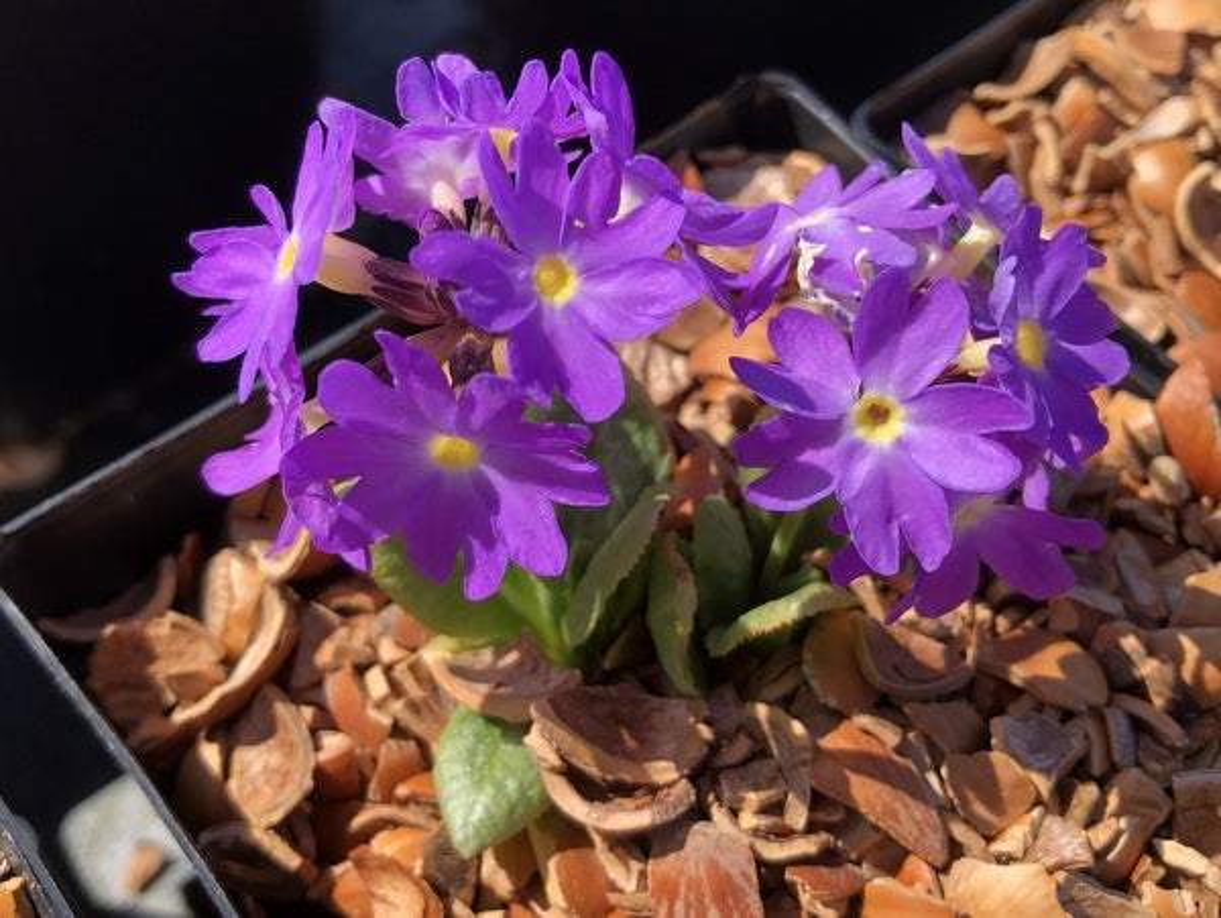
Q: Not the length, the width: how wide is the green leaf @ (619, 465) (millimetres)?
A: around 12 mm
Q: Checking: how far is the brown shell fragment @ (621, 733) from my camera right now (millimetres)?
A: around 199 mm
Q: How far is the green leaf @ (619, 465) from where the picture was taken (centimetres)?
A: around 20.7 cm
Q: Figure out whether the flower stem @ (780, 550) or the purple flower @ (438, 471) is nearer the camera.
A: the purple flower
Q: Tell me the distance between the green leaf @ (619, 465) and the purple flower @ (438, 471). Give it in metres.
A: around 0.043 m
